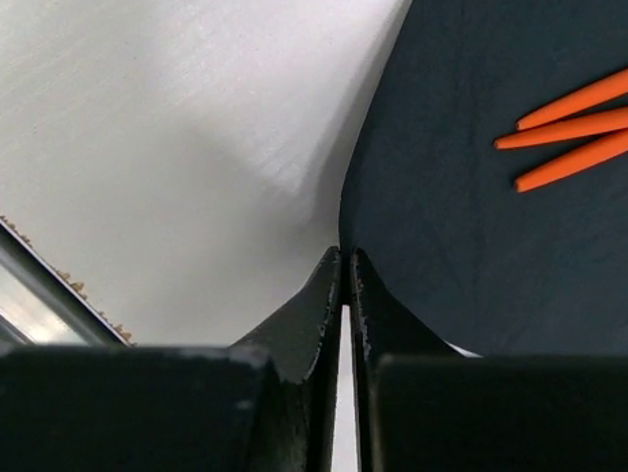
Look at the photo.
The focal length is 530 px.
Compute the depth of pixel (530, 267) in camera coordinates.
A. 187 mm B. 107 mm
A. 187 mm

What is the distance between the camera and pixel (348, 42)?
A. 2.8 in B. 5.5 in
B. 5.5 in

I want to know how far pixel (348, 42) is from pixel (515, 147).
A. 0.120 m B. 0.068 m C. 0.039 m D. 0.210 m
B. 0.068 m

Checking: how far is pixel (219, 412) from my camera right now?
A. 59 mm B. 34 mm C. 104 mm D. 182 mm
B. 34 mm

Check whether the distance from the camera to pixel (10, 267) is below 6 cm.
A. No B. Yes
A. No

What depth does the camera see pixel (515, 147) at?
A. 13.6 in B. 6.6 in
B. 6.6 in

